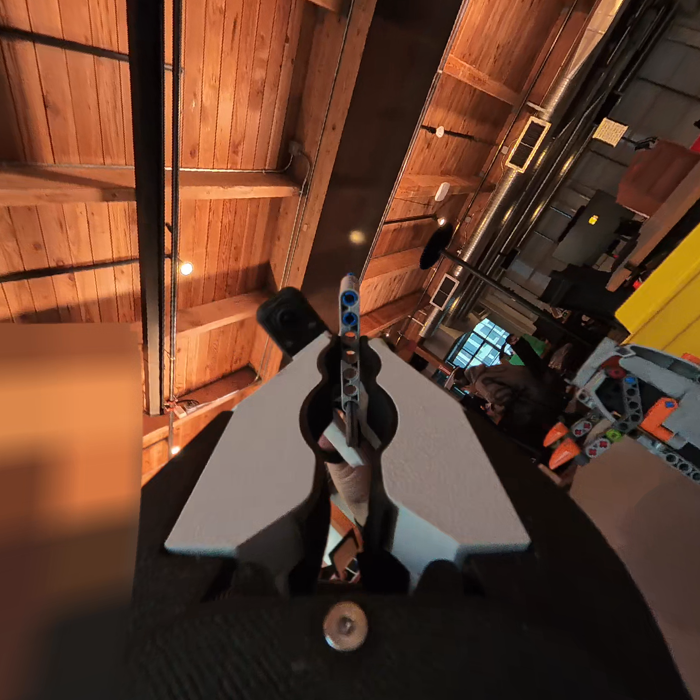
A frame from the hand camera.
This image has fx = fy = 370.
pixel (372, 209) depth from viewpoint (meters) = 3.14
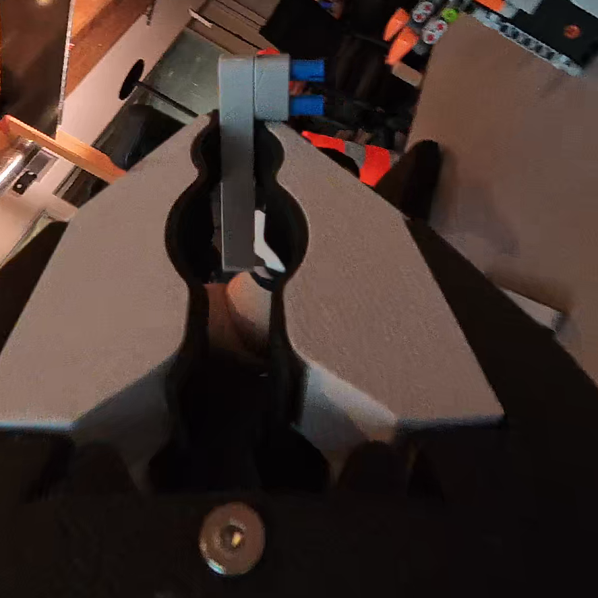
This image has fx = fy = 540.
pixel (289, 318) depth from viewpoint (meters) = 0.08
